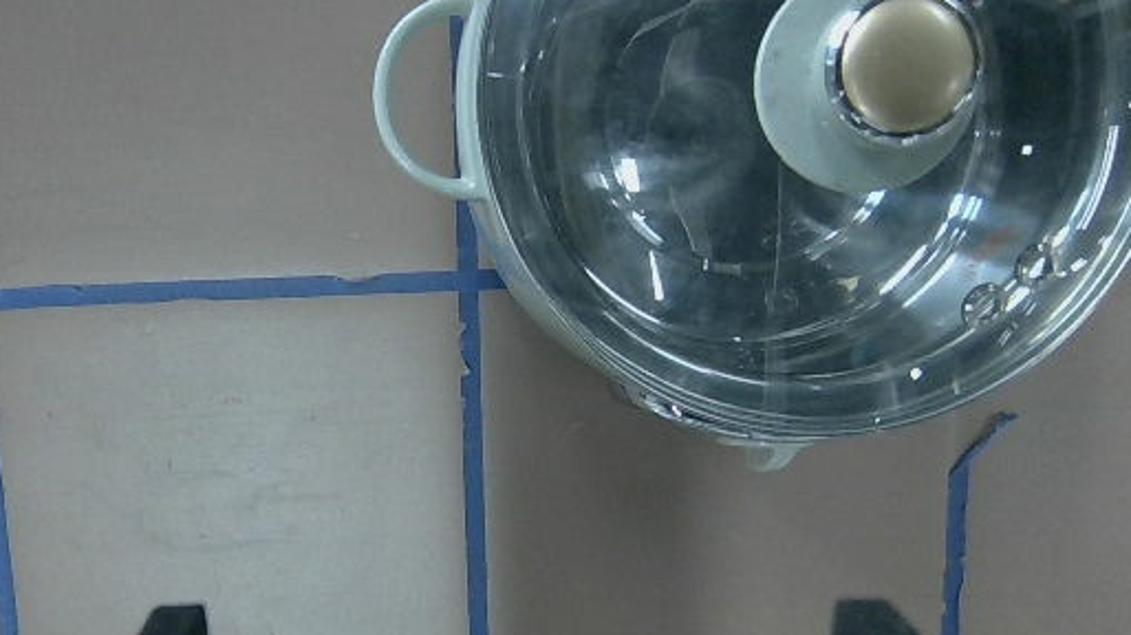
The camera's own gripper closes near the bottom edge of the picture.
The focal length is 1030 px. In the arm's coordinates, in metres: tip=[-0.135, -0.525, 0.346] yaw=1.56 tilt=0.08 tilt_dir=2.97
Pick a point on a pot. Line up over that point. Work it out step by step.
Pot: pixel (790, 109)
Where the gripper would land: (475, 370)
Gap right in the image ~ 0.093 m
Gap up in the image ~ 0.100 m
Image right, in the arm's axes = (cos(yaw), sin(yaw)) = (cos(1.56), sin(1.56)) = (0.011, 1.000)
Image up, in the arm's axes = (-sin(yaw), cos(yaw)) = (-1.000, 0.011)
Move = gap right * image right + gap up * image up = 0.093 * (0.011, 1.000) + 0.100 * (-1.000, 0.011) = (-0.099, 0.094) m
New position = tip + move = (-0.135, -0.525) + (-0.099, 0.094) = (-0.234, -0.431) m
Distance to move = sqrt((-0.099)**2 + 0.094**2) = 0.137 m
Already lined up (within 0.02 m)? 0.137 >= 0.02, so no
